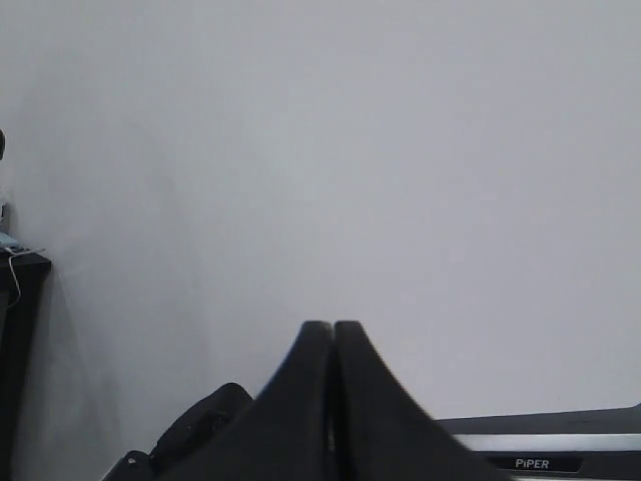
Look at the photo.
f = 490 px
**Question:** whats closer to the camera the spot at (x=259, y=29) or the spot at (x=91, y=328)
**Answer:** The spot at (x=259, y=29)

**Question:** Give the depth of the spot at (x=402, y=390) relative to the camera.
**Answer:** 8.3cm

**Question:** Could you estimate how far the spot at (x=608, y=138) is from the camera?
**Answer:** 65.1cm

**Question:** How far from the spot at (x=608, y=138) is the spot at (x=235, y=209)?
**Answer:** 63.0cm

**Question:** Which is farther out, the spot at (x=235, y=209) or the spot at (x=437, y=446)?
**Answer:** The spot at (x=235, y=209)

